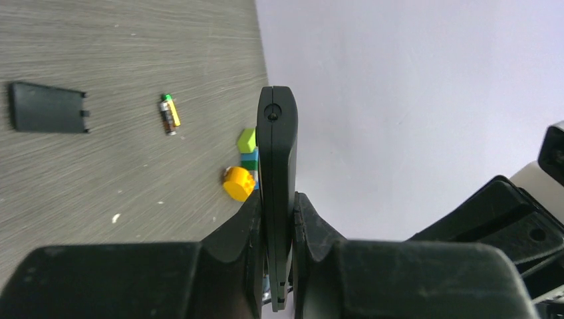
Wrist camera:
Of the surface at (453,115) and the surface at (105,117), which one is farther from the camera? The surface at (453,115).
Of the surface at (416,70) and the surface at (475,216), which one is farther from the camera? The surface at (416,70).
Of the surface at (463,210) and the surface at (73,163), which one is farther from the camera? The surface at (73,163).
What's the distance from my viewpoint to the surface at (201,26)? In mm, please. It's 456 millimeters away.
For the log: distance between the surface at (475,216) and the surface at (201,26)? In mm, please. 447 millimeters or so.
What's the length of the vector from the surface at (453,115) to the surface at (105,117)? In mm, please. Somewhere around 701 millimeters.
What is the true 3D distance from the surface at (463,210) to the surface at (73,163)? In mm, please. Around 319 millimeters.
